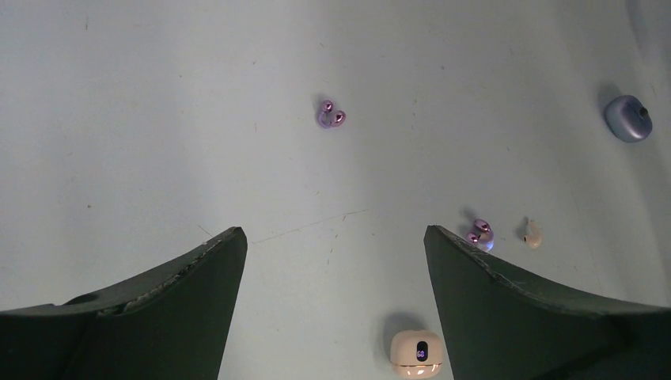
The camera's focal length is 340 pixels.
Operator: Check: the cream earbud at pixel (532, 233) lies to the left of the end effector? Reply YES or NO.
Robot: NO.
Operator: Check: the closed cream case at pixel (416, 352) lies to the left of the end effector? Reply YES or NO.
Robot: NO.
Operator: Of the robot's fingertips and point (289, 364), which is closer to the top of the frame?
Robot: The robot's fingertips.
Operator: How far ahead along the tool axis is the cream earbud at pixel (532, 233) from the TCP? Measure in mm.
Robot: 138mm.
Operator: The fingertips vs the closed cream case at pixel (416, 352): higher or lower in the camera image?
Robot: Higher.
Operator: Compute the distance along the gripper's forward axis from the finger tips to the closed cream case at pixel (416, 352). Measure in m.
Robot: 0.010m.
